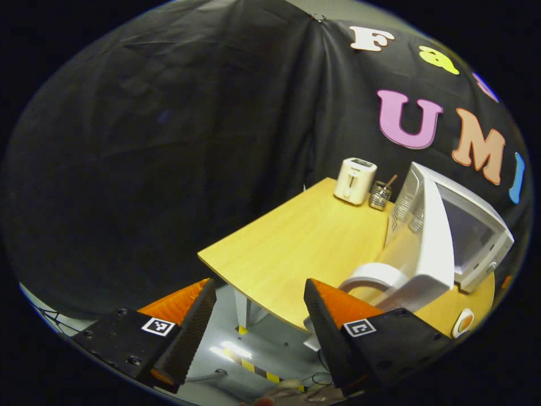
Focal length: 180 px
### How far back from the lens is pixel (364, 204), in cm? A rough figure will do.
Depth: 66cm.

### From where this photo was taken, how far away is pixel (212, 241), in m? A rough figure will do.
About 0.67m.

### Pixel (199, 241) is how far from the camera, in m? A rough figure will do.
It's 0.62m away.

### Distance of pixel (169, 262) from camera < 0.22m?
Nope.

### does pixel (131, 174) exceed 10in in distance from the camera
Yep.

